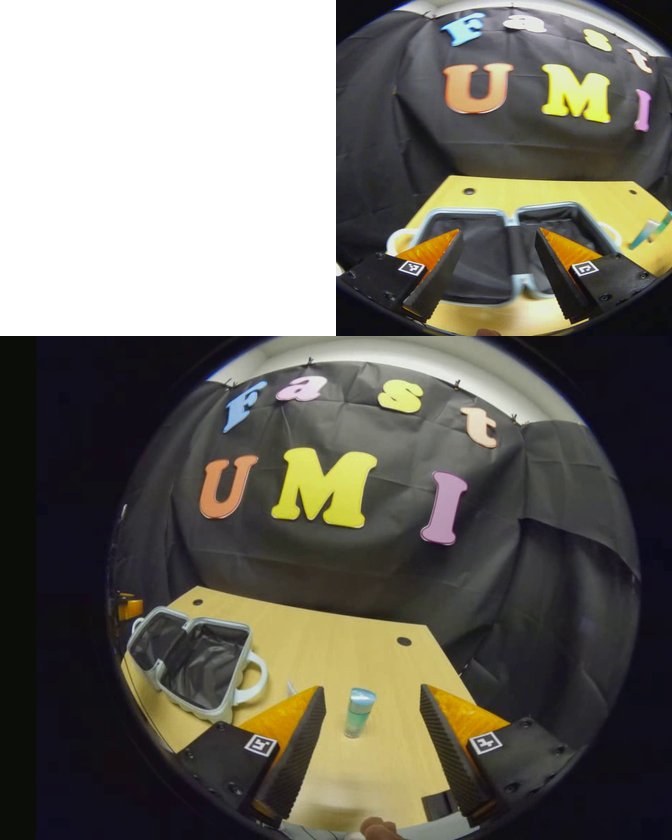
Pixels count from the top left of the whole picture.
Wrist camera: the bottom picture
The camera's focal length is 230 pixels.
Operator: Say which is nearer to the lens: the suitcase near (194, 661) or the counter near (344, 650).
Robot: suitcase
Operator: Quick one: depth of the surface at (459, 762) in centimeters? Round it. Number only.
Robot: 5
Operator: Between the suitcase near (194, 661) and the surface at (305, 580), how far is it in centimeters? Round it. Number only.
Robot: 53
